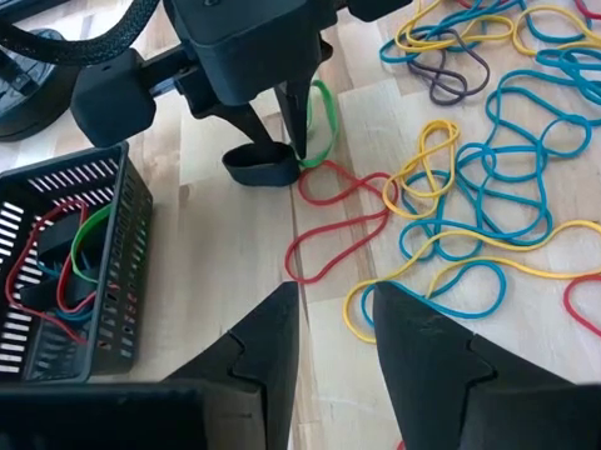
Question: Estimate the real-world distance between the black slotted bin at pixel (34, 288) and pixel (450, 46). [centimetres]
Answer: 33.3cm

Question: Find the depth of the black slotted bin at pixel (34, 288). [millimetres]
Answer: 267mm

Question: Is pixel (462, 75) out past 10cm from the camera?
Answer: yes

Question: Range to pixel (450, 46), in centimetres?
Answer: 29.1cm

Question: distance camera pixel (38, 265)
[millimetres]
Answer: 291mm

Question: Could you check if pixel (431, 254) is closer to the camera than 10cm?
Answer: no

